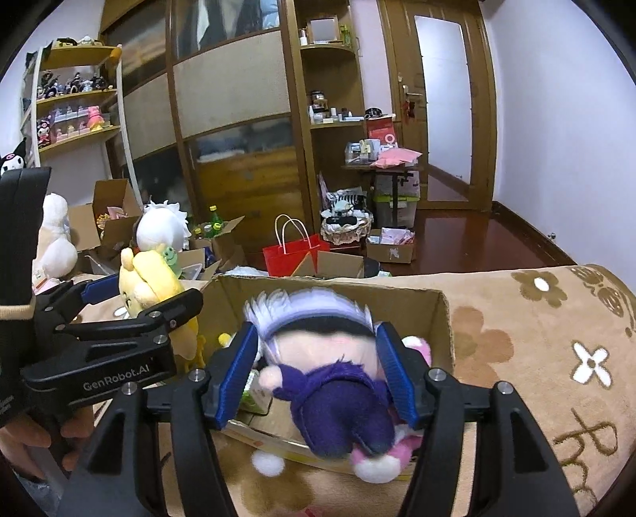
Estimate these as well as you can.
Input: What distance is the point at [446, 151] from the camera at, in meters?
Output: 1.589 m
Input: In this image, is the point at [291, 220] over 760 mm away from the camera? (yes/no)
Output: yes
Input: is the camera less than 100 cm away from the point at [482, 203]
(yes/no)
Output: no
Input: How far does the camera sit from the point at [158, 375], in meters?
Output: 0.094 m
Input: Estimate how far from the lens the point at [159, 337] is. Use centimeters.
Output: 10.0 cm
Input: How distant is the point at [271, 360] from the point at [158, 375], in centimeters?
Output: 6.0 cm
